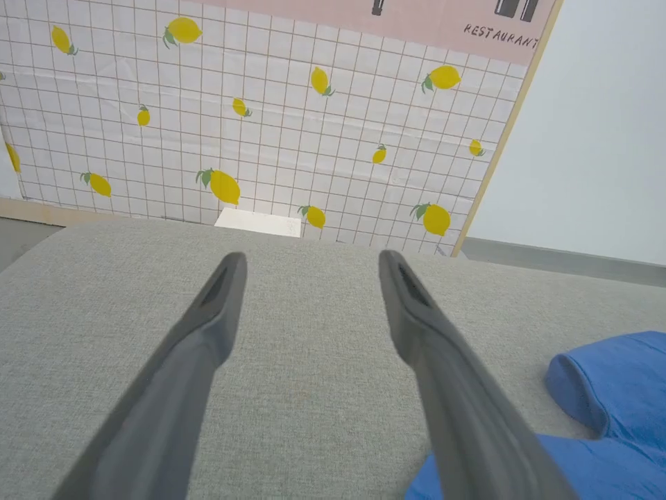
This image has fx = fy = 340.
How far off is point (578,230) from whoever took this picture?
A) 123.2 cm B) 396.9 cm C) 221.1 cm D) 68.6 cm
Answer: A
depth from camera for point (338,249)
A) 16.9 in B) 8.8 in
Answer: A
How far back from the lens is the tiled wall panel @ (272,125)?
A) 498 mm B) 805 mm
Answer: B
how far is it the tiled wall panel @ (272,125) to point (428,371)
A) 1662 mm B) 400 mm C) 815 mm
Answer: C
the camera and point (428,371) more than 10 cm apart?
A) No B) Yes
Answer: A
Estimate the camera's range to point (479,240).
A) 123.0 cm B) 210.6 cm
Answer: A
